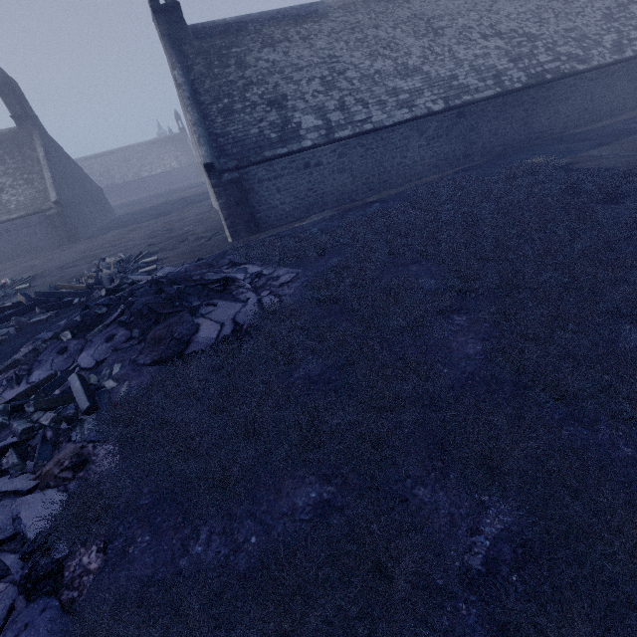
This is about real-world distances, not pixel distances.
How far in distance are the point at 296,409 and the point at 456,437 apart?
1846mm

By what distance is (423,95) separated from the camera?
1545 centimetres

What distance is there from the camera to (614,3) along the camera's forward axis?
63.0ft

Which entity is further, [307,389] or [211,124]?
[211,124]

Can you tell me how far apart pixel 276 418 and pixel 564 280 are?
211 inches

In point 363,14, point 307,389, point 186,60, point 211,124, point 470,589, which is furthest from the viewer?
point 363,14

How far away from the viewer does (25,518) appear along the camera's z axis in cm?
404

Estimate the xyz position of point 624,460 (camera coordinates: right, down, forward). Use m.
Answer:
(2.97, 1.38, 3.09)

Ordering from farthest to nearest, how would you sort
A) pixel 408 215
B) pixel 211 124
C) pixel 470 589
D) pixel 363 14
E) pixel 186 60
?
pixel 363 14 → pixel 186 60 → pixel 211 124 → pixel 408 215 → pixel 470 589

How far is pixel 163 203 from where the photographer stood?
37.5m

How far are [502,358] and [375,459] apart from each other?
91.6 inches

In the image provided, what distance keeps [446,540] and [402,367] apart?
83.9 inches

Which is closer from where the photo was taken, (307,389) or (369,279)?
(307,389)

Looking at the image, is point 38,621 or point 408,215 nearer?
point 38,621

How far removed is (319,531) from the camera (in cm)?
312

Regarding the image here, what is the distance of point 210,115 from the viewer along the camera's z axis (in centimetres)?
1411

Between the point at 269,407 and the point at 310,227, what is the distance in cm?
1042

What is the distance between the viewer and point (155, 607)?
9.41ft

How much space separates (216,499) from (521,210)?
9.98 metres

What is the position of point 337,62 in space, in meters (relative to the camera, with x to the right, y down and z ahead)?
(0.96, -12.68, 15.76)

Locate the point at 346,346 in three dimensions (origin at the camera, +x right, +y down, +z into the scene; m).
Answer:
(0.47, 0.47, 5.33)

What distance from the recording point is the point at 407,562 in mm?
2605

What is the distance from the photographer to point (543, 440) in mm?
3209
